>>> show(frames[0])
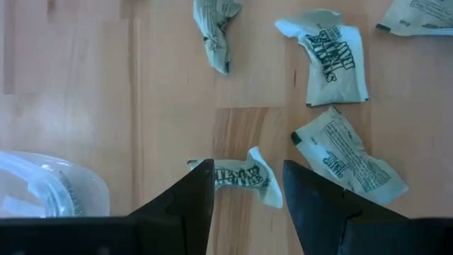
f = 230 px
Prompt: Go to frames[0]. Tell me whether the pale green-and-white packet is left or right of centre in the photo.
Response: Right

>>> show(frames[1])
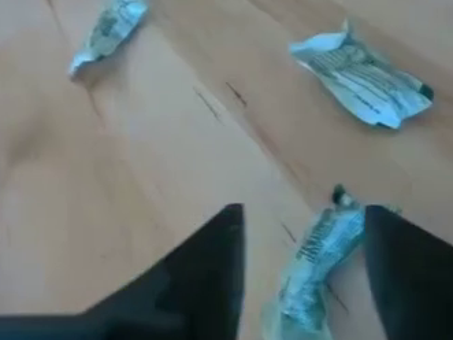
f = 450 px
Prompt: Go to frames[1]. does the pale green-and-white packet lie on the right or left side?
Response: Right

